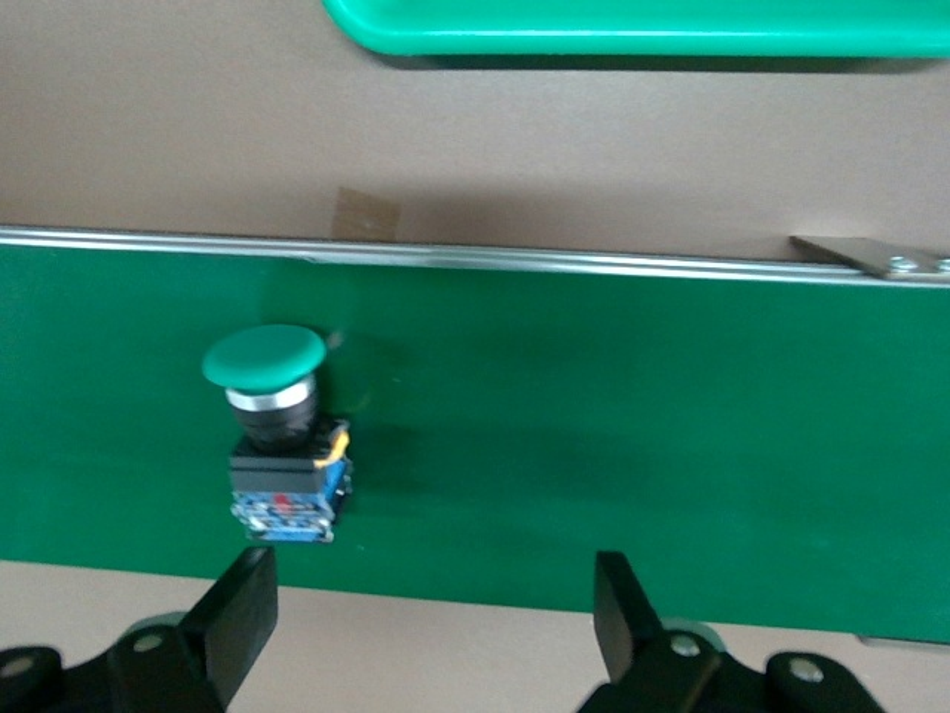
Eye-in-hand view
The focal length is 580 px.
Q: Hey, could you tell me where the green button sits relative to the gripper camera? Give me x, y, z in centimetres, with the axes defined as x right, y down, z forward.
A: (-7.1, 0.0, 18.6)
